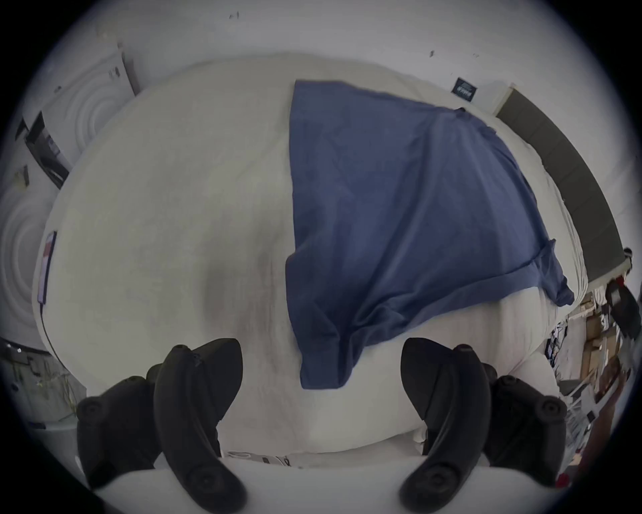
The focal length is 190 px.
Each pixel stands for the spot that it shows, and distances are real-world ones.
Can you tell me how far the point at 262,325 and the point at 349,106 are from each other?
35.4 cm

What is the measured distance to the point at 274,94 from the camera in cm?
26.4

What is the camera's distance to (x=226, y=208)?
6.59 inches

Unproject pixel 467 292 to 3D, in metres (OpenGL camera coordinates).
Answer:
(0.151, -0.037, -0.158)

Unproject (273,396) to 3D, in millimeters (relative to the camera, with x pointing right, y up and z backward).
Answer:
(-38, -109, -122)

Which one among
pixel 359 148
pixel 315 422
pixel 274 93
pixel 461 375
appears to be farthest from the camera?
pixel 274 93

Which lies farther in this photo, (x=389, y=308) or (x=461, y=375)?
(x=389, y=308)

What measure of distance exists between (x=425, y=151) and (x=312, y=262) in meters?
0.245

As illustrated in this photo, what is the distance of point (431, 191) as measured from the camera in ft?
0.655

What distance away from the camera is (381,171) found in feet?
0.671

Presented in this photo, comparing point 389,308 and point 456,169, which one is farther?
point 456,169

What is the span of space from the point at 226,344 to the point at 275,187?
0.151m

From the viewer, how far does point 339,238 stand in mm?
165

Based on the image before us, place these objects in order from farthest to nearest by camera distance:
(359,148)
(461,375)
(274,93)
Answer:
(274,93)
(359,148)
(461,375)

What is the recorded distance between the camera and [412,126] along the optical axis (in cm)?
25.6

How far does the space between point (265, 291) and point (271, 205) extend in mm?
81

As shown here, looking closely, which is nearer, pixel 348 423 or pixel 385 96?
pixel 348 423

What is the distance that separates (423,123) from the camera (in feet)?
0.866

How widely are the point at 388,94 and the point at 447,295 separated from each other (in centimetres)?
42.5

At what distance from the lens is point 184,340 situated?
124mm

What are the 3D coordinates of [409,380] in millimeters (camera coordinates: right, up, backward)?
(45, -64, -78)

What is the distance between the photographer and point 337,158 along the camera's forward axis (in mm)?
205

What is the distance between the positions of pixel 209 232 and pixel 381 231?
0.534 feet
